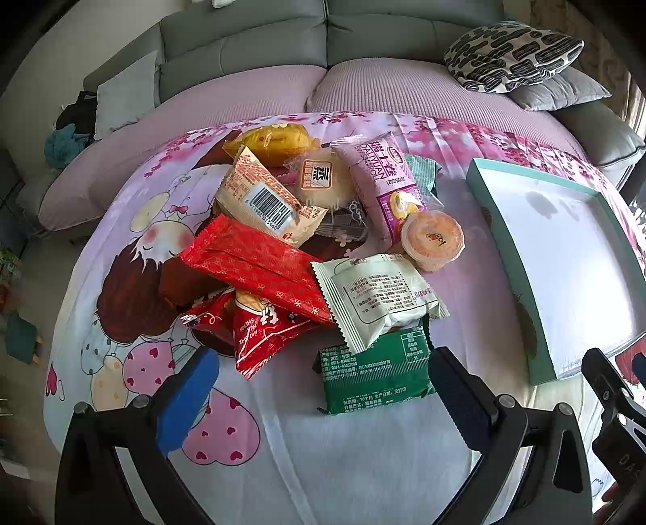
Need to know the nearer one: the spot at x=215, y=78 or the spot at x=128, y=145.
spot at x=128, y=145
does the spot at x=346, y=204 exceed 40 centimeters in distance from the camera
nope
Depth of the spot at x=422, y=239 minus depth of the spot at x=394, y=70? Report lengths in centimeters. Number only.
-29.2
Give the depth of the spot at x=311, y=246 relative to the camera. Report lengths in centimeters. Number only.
20.9
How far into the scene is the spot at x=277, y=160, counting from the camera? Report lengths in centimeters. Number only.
24.6
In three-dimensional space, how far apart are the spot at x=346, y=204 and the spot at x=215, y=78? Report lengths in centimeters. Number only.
97.7
